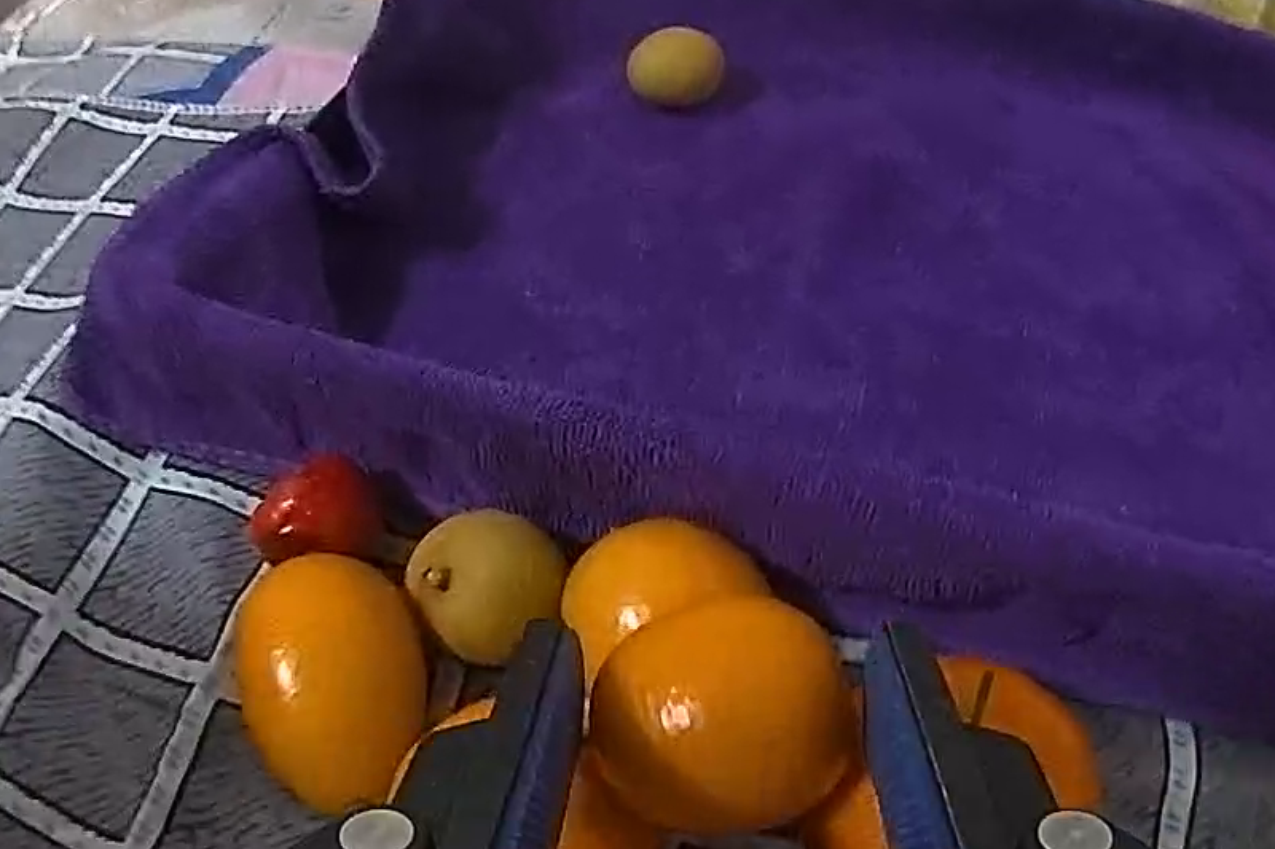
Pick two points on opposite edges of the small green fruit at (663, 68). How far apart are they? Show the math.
Actual size ≈ 2.7 cm
Endpoints: (627, 68), (725, 68)
Apparent size = 725 − 627 = 98 px
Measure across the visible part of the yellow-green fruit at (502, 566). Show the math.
Actual size ≈ 2.4 cm
Endpoints: (429, 627), (545, 532)
Apparent size = √((545 − 429)² + (627 − 532)²) = 150 px
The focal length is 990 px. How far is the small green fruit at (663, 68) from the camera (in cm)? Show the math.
Distance = focal length × actual size ÷ apparent size = 990 × 2.7 ÷ 98 = 27.3 cm
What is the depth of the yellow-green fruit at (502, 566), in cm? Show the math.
Distance = focal length × actual size ÷ apparent size = 990 × 2.4 ÷ 150 = 15.8 cm
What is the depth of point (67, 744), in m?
0.141
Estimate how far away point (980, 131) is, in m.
0.265
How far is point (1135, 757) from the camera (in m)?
0.150
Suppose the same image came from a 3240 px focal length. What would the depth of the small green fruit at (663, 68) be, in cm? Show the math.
Distance = focal length × actual size ÷ apparent size = 3240 × 2.7 ÷ 98 = 89.3 cm
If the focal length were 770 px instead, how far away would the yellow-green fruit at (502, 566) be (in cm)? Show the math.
Distance = focal length × actual size ÷ apparent size = 770 × 2.4 ÷ 150 = 12.3 cm
